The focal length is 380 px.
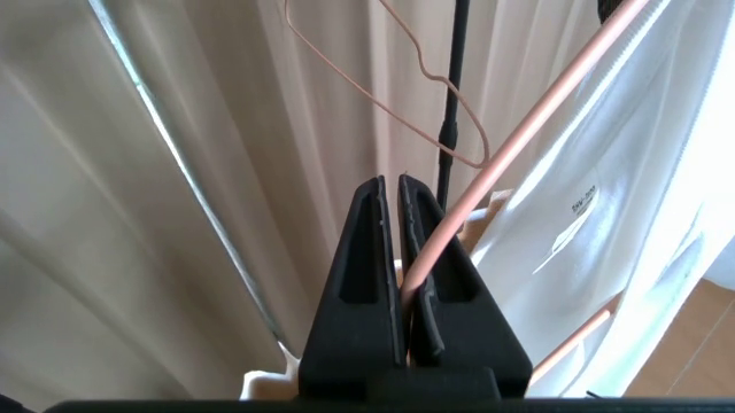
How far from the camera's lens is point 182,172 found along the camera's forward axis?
601mm

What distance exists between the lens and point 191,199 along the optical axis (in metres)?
0.64

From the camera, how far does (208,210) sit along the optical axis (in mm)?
674
